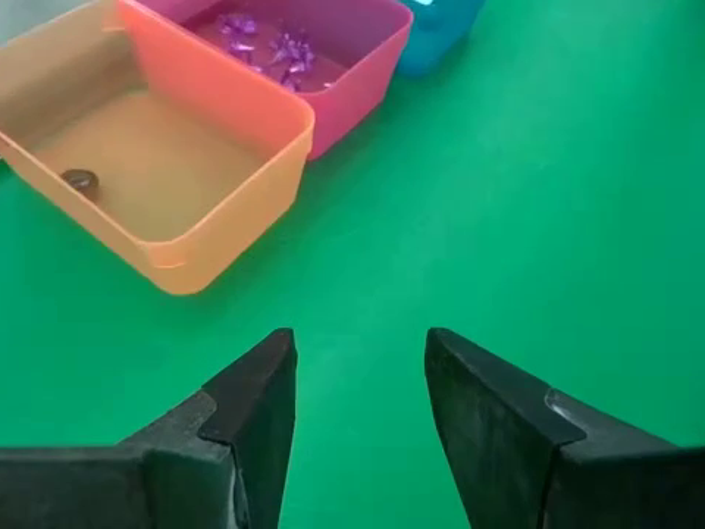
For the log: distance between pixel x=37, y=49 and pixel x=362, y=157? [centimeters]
23.5 centimeters
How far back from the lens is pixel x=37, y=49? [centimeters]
30.3 centimeters
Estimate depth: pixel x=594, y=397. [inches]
11.1 inches
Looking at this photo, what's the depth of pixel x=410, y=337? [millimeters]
288 millimeters
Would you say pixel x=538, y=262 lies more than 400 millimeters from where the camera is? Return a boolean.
false
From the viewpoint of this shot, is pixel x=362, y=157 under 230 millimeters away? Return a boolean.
false
